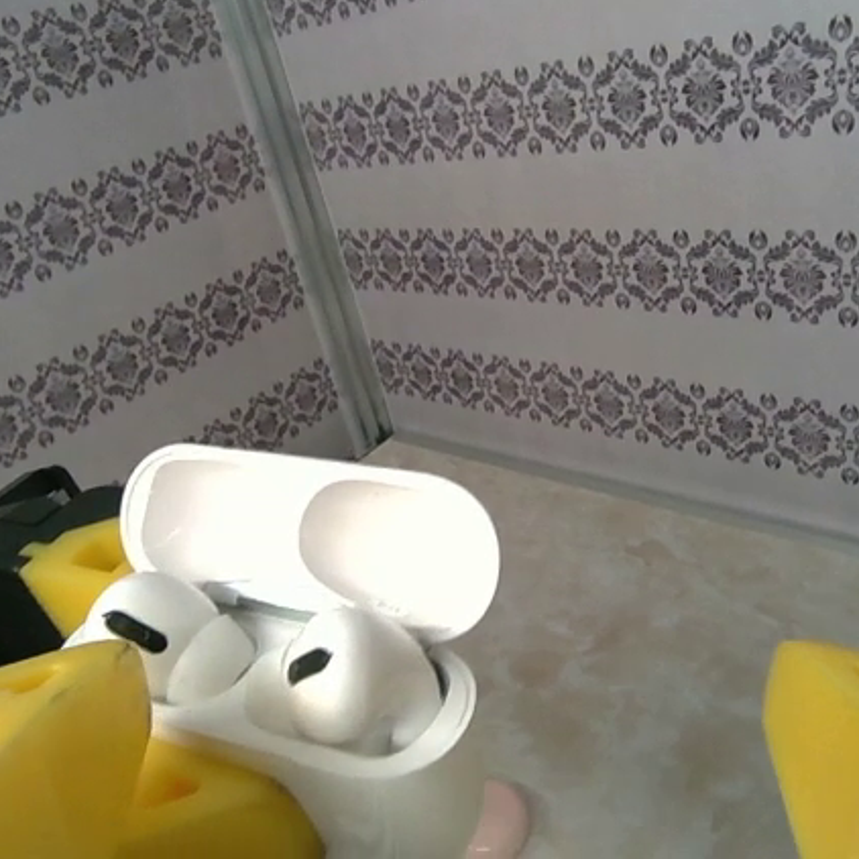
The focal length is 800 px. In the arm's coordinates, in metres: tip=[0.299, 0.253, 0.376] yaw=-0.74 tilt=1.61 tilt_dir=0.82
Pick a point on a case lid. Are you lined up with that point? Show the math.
Case lid: at (304, 534)
Going straight down, the gripper lands at: (469, 718)
Gap right in the image ≈ -0.019 m
Gap up in the image ≈ 0.022 m
Image right, in the arm's axes = (cos(yaw), sin(yaw)) = (cos(-0.74), sin(-0.74)) = (0.738, -0.674)
Image up, in the arm's axes = (-sin(yaw), cos(yaw)) = (0.674, 0.738)
Move = gap right × image right + gap up × image up = -0.019 × (0.738, -0.674) + 0.022 × (0.674, 0.738) = (0.001, 0.029) m
Target = tip + move = (0.299, 0.253) + (0.001, 0.029) = (0.300, 0.282) m
Distance to move = √(0.001² + 0.029²) = 0.029 m
Lined up (within 0.02 m)? 0.029 ≥ 0.02, so no
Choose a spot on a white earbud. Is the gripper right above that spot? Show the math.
White earbud: at (363, 680)
Going straight down, the gripper lands at: (469, 718)
Gap right in the image ≈ -0.010 m
Gap up in the image ≈ -0.001 m
Image right, in the arm's axes = (cos(yaw), sin(yaw)) = (cos(-0.74), sin(-0.74)) = (0.738, -0.674)
Image up, in the arm's axes = (-sin(yaw), cos(yaw)) = (0.674, 0.738)
Move = gap right × image right + gap up × image up = -0.010 × (0.738, -0.674) + (-0.001) × (0.674, 0.738) = (-0.008, 0.006) m
Target = tip + move = (0.299, 0.253) + (-0.008, 0.006) = (0.291, 0.259) m
Distance to move = √((-0.008)² + 0.006²) = 0.010 m
Lined up (within 0.02 m)? 0.010 < 0.02, so yes
